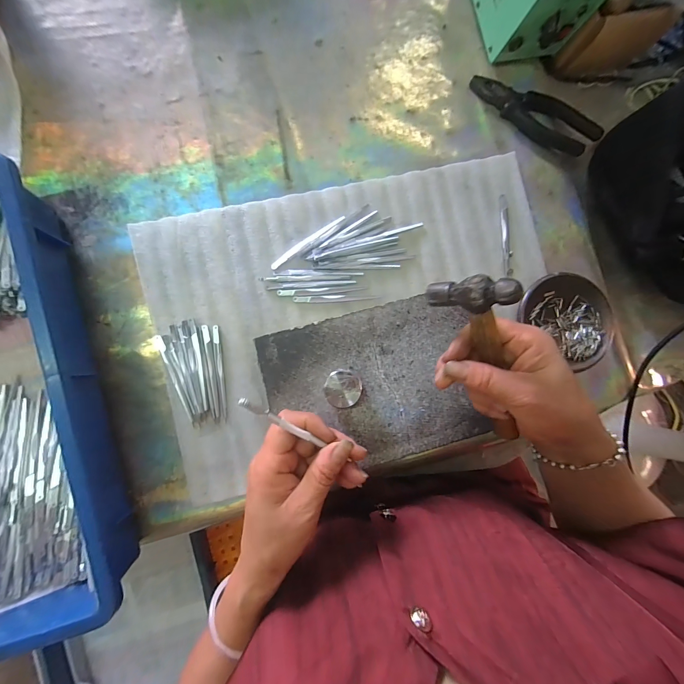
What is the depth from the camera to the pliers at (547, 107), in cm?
38.8
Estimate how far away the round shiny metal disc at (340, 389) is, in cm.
29.6
